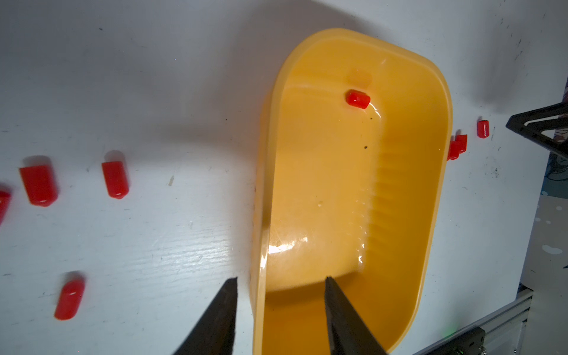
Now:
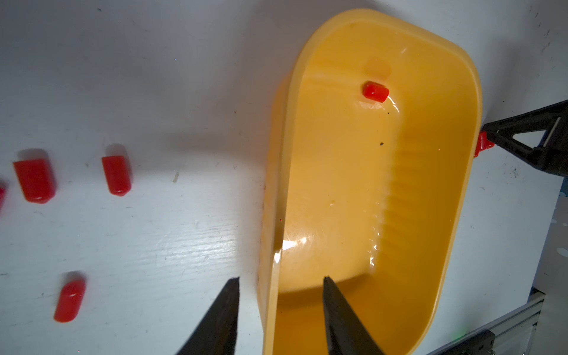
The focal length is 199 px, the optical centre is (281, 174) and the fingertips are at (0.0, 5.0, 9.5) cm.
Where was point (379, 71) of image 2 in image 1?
[360, 80]
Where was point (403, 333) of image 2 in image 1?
[389, 326]
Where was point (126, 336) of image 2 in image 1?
[123, 334]
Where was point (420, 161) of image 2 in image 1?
[401, 163]
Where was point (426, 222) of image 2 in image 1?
[407, 219]
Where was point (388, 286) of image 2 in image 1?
[376, 282]
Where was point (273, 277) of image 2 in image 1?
[261, 274]
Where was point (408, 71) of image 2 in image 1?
[386, 80]
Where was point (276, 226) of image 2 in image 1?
[262, 222]
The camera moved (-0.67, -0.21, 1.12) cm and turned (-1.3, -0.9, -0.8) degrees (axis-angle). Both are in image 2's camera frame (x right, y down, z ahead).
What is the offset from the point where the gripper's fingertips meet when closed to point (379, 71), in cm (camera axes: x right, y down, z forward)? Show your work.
Same point in image 1: (360, 80)
Lens distortion: small
With the camera's turn undone = (360, 80) rotated by (1.3, 0.9, 0.8) degrees = (366, 75)
Shift in x = 366 − 379 = -13 px
Pixels from centre = 366 − 281 = 85 px
Depth = (focal length × move right − pixels from centre × move ahead) / shift = (199 × (-0.67) − 85 × 1.12) / (-13) = (-133.33 − 95.2) / (-13) = -228.53 / (-13) = 17.6 cm
Right of the camera ≈ 8.6 cm
Down from the camera ≈ -8.5 cm
Offset = (right, down, depth) − fingertips = (8.6, -8.5, 17.6) − (0.0, 5.0, 9.5) = (8.6, -13.5, 8.1) cm
Between the fingers? no
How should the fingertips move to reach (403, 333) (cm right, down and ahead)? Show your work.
Same point in image 1: (389, 326)
Lens distortion: small
With the camera's turn undone = (389, 326) rotated by (1.3, 0.9, 0.8) degrees = (389, 322)
Shift in x = 389 − 403 = -14 px
Pixels from centre = 389 − 281 = 108 px
Depth = (focal length × move right − pixels from centre × move ahead) / shift = (199 × (-0.67) − 108 × 1.12) / (-14) = (-133.33 − 120.96) / (-14) = -254.29 / (-14) = 18.2 cm
Right of the camera ≈ 11.2 cm
Down from the camera ≈ 13.7 cm
Offset = (right, down, depth) − fingertips = (11.2, 13.7, 18.2) − (0.0, 5.0, 9.5) = (11.2, 8.7, 8.7) cm
Between the fingers? no
